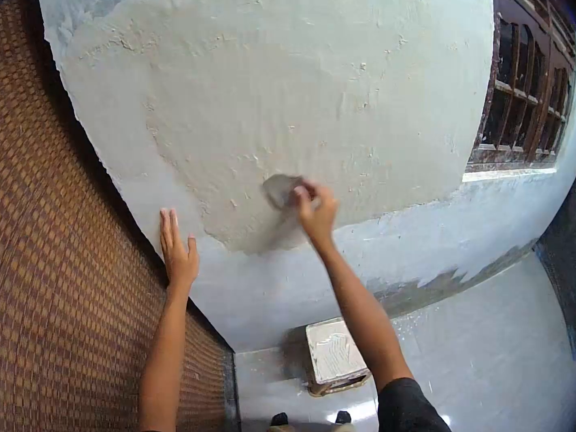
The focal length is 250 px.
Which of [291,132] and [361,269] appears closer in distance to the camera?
[291,132]

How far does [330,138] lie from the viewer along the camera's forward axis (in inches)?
18.68

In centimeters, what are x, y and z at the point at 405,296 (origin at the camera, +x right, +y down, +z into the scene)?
(67.4, 43.3, 124.0)

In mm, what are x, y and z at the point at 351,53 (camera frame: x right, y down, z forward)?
(121, -280, 354)

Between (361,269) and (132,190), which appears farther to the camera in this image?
(361,269)

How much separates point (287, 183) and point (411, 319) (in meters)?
1.59

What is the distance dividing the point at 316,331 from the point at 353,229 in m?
0.58

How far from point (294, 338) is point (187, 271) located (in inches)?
39.03

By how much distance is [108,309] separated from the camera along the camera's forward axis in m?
0.46

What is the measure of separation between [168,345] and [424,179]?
72.1cm

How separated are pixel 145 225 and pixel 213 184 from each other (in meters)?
0.21

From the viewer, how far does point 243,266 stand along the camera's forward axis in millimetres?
730

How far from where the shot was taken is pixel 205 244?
0.62m

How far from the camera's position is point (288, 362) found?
1307 mm

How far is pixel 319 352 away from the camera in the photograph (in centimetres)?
98.5

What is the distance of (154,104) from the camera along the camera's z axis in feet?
1.13

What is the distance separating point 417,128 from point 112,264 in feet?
2.73

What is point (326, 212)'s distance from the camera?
49.4 centimetres

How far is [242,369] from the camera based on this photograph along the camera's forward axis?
1.30 m

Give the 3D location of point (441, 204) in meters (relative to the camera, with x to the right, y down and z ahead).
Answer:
(0.511, -0.042, 0.709)
